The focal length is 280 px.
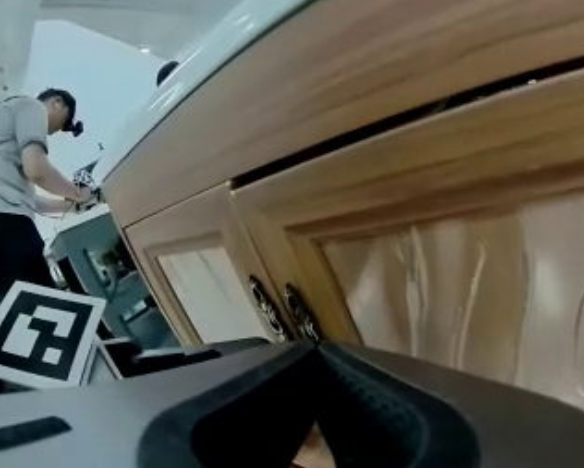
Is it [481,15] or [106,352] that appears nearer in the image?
[481,15]

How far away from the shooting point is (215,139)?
0.184 m

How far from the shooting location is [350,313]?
19.3 centimetres

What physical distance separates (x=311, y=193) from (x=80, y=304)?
0.552 ft

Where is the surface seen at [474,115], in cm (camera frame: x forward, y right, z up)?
(9.3, 7.4, 4.7)

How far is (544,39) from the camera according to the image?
2.49 inches

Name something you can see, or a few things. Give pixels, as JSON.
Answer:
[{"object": "person", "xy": [13, 189]}]

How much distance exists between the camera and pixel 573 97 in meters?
0.066

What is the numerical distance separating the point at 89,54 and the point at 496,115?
4.933 metres

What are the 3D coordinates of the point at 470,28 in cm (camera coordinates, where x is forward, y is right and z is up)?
(7.7, 6.7, 7.8)

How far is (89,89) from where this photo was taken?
306.0 cm

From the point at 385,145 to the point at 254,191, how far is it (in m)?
0.095

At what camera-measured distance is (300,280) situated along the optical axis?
196 millimetres

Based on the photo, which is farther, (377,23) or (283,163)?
(283,163)

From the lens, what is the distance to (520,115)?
0.082 meters

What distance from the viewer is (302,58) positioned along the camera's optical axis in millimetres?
123

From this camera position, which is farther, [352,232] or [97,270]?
[97,270]

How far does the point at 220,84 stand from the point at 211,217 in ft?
0.345
